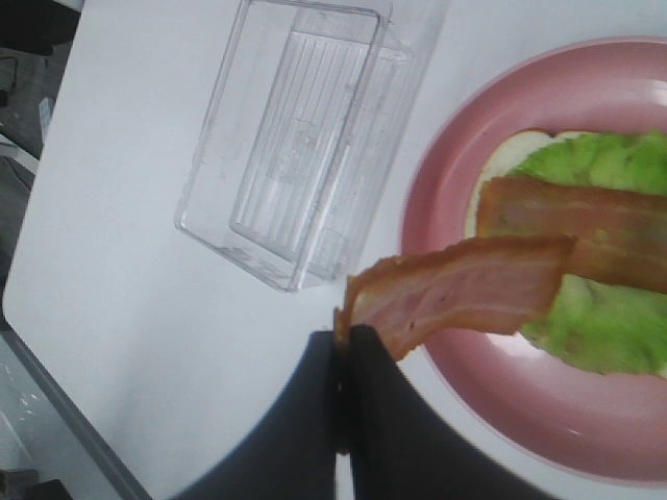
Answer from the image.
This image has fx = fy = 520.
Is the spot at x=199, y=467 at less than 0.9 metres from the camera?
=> Yes
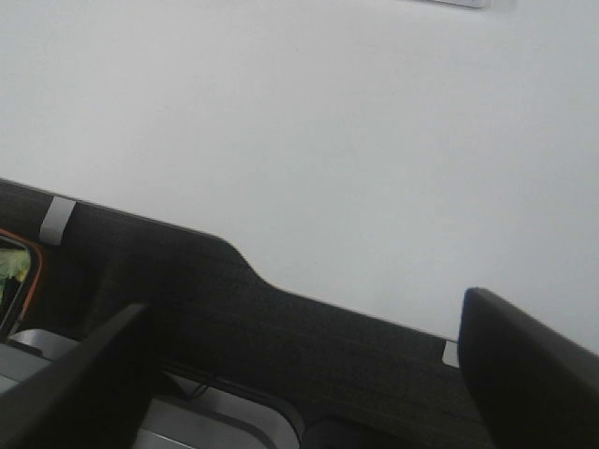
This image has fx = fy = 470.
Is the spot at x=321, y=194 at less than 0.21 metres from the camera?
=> No
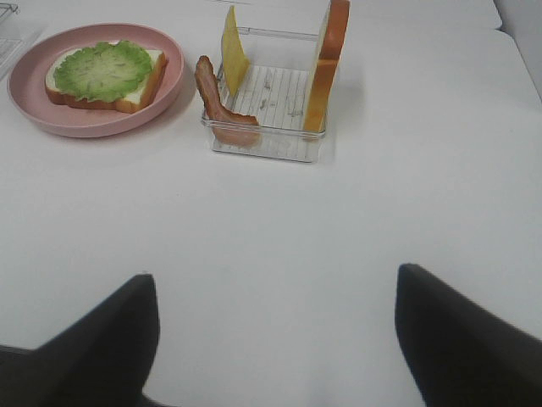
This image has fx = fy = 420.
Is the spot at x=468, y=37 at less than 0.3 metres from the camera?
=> No
